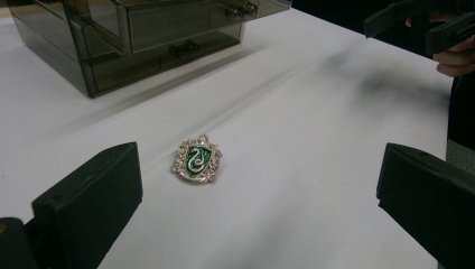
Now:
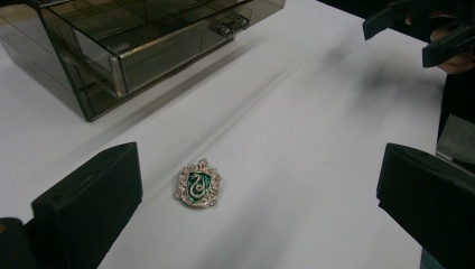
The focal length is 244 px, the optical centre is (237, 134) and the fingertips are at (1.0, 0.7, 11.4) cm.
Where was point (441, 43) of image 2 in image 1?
[445, 27]
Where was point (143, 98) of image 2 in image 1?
[149, 82]
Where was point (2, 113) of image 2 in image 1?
[6, 85]
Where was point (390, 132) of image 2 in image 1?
[391, 133]
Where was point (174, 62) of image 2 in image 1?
[181, 27]
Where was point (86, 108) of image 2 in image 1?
[90, 83]
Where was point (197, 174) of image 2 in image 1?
[197, 148]
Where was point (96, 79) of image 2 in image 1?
[103, 39]
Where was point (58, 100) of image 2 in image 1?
[64, 78]
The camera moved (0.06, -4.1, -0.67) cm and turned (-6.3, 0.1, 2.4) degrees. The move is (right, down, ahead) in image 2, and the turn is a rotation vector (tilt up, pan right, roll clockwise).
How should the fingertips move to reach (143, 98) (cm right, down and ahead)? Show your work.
Same point in image 1: (149, 82)
Lens distortion: small
Corrected for the turn = (149, 82) rotated by (6.3, -0.1, -2.4) degrees = (143, 57)
Shift in y = 57 − 98 = -41 px
Pixels from centre = 57 − 134 = -77 px
Depth = (focal length × move down − pixels from centre × move ahead) / shift = (244 × (-4.1) − (-77) × (-0.67)) / (-41) = (-1000.4 − 51.59) / (-41) = -1051.99 / (-41) = 25.7 cm
Right of the camera = (x − centre x) × depth / focal length = (143 − 237) × 25.7 / 244 = -9.9 cm
Down from the camera = (y − centre y) × depth / focal length = (98 − 134) × 25.7 / 244 = -3.8 cm
Offset = (right, down, depth) − fingertips = (-9.9, -3.8, 25.7) − (1.0, 0.7, 11.4) = (-10.9, -4.5, 14.3) cm
Would closing now pinch that exact spot? no
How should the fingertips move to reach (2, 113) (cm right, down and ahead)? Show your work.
Same point in image 1: (6, 85)
Lens distortion: small
Corrected for the turn = (6, 85) rotated by (6.3, -0.1, -2.4) degrees = (-3, 66)
Shift in y = 66 − 113 = -47 px
Pixels from centre = 66 − 134 = -68 px
Depth = (focal length × move down − pixels from centre × move ahead) / shift = (244 × (-4.1) − (-68) × (-0.67)) / (-47) = (-1000.4 − 45.56) / (-47) = -1045.96 / (-47) = 22.3 cm
Right of the camera ≈ -21.7 cm
Down from the camera ≈ -1.9 cm
Offset = (right, down, depth) − fingertips = (-21.7, -1.9, 22.3) − (1.0, 0.7, 11.4) = (-22.7, -2.6, 10.9) cm
Would closing now pinch that exact spot? no
